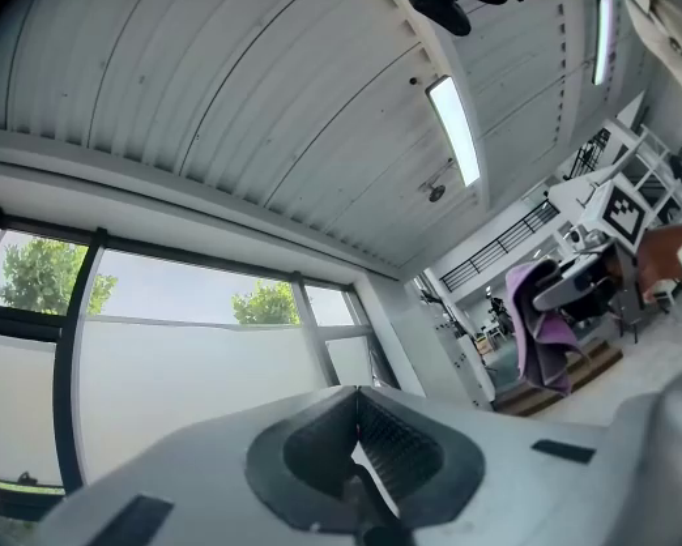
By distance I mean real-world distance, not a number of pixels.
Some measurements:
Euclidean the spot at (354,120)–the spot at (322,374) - 2.1 m
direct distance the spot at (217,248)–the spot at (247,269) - 0.3 m
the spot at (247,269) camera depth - 1.7 m
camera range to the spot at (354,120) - 1.3 m
